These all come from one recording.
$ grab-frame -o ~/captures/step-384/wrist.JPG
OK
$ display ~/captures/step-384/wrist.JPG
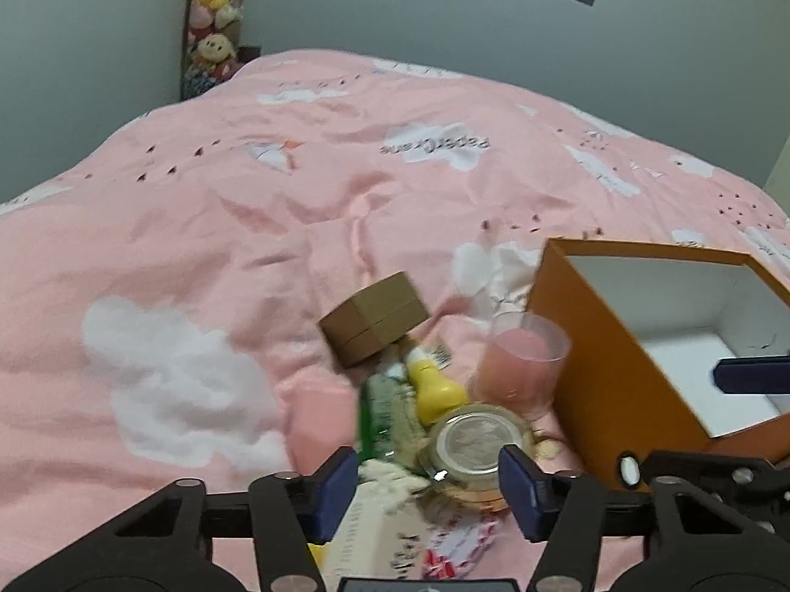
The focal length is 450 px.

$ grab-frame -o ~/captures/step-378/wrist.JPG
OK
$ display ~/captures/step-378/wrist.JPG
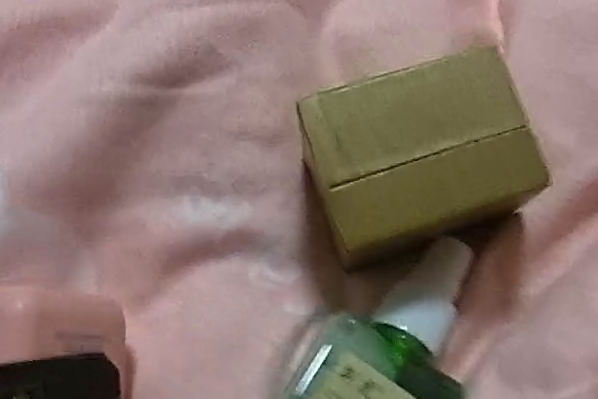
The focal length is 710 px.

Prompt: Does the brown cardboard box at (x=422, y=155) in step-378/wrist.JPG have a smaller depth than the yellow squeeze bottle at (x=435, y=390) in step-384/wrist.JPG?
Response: Yep.

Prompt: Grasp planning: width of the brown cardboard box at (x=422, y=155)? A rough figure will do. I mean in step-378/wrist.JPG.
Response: 0.06 metres.

